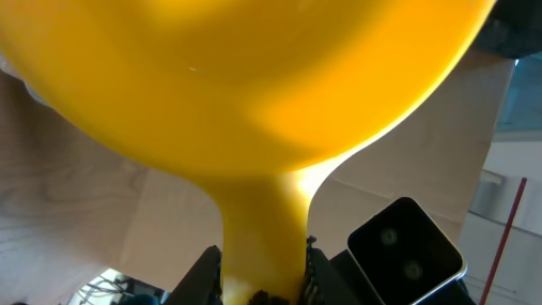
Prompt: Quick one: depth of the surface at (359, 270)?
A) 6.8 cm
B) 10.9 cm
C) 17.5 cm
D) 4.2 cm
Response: C

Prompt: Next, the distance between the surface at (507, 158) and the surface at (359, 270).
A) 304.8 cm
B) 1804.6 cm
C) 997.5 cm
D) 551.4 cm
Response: A

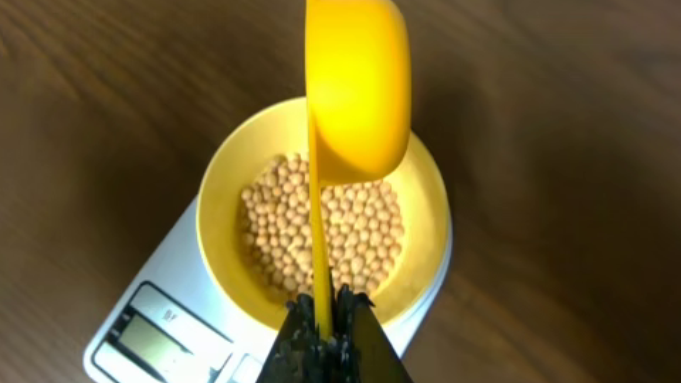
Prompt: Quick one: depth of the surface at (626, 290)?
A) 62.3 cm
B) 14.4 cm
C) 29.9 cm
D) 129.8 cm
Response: C

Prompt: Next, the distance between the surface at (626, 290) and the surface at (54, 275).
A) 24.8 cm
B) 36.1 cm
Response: B

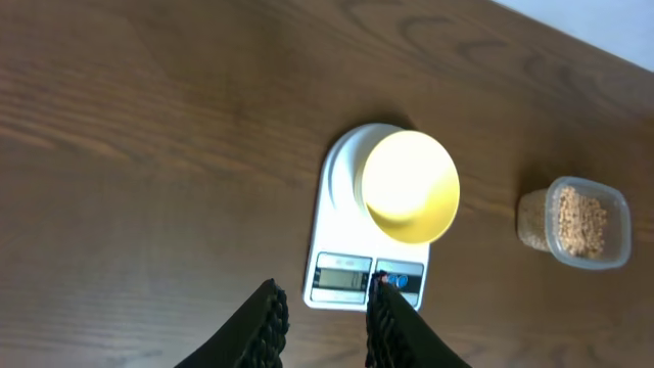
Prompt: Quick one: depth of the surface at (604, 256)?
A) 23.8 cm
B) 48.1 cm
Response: B

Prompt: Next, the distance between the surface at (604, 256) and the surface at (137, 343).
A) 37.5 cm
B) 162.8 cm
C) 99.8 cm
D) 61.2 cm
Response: D

